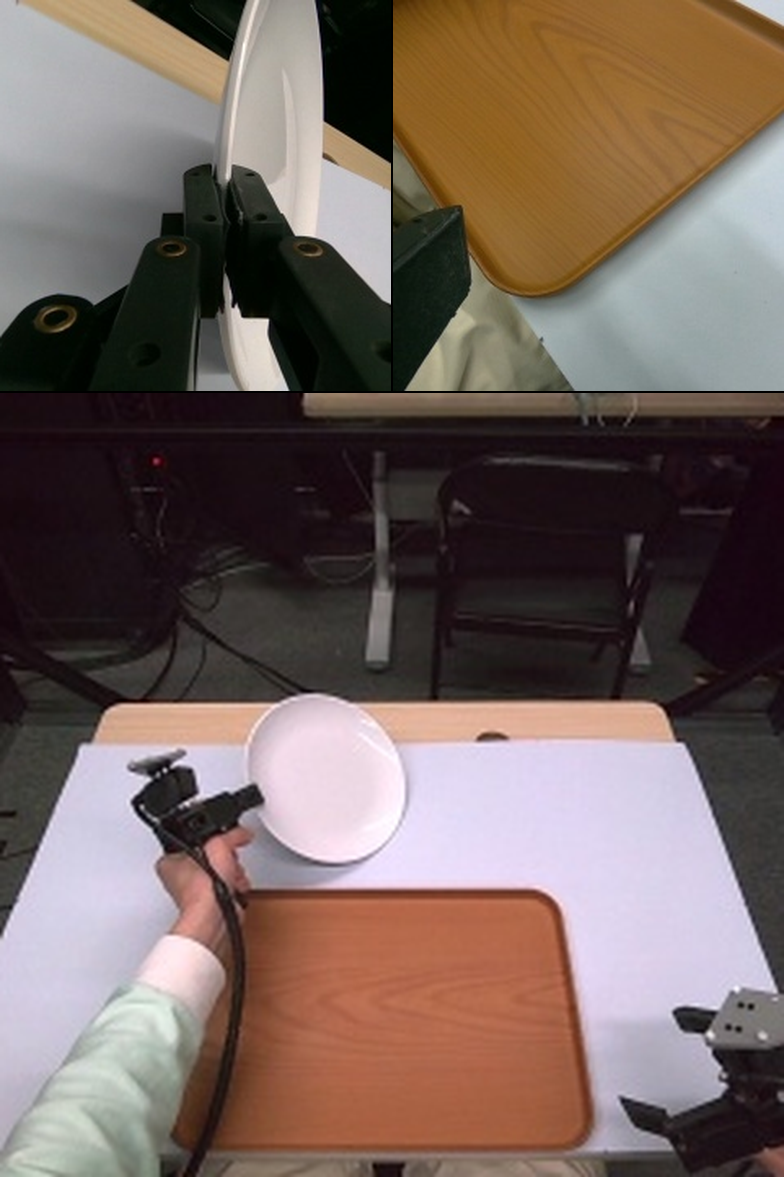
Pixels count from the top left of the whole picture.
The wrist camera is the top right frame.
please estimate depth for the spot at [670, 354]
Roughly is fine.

17cm or so.

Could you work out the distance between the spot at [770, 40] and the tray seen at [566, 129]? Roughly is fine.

Just about 17cm.

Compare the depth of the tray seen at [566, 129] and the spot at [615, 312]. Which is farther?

Probably the tray seen at [566, 129].

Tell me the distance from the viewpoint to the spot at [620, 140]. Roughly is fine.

It's roughly 23cm from the lens.

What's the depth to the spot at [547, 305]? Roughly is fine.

The depth is 18cm.

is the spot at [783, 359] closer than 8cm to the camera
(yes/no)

no

